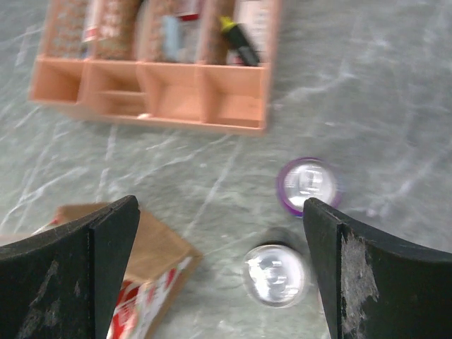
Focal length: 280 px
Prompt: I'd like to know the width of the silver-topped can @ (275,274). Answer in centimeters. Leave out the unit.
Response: 6

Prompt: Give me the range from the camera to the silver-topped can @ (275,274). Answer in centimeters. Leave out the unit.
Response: 24

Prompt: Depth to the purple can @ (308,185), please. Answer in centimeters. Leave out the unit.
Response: 28

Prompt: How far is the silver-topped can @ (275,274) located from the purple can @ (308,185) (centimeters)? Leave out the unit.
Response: 9

